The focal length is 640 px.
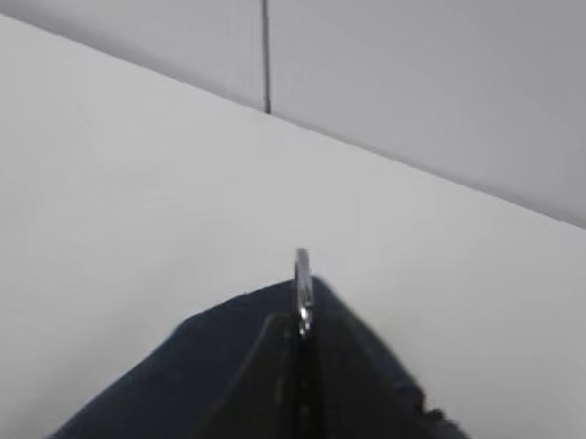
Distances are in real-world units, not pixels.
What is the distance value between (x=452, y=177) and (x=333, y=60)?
0.129m

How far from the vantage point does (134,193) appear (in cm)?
50.1

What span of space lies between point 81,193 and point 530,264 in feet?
1.100

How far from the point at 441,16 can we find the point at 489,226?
150mm

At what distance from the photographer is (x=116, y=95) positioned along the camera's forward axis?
0.592 m

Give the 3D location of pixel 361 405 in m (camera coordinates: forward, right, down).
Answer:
(0.085, 0.009, 0.025)

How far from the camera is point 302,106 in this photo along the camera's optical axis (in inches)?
21.08

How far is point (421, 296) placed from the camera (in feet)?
1.372

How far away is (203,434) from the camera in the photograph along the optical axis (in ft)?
0.258

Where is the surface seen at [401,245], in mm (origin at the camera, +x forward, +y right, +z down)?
(450, 77, 18)

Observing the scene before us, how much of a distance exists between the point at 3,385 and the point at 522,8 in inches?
15.20

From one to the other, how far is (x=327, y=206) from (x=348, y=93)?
0.302 feet

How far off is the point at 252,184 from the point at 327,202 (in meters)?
0.062

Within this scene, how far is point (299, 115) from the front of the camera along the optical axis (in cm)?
54.4

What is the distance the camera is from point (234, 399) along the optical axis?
8.7cm

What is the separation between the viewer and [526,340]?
1.280ft

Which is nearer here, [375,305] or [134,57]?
[375,305]

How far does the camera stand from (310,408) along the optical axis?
0.102m

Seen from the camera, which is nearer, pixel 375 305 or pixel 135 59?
pixel 375 305

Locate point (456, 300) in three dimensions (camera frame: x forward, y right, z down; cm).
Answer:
(41.4, 10.6, 5.3)
